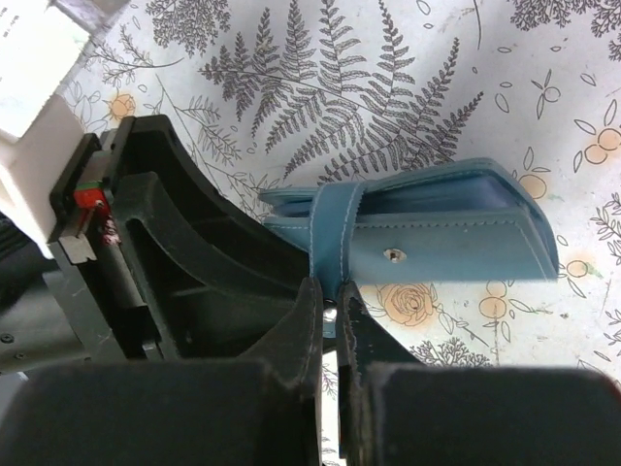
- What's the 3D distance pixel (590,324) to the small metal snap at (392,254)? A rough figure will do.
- About 0.11 metres.
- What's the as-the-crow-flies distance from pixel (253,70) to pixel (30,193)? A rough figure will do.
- The distance is about 0.15 metres.
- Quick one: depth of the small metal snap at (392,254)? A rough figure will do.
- 0.16 metres from the camera.
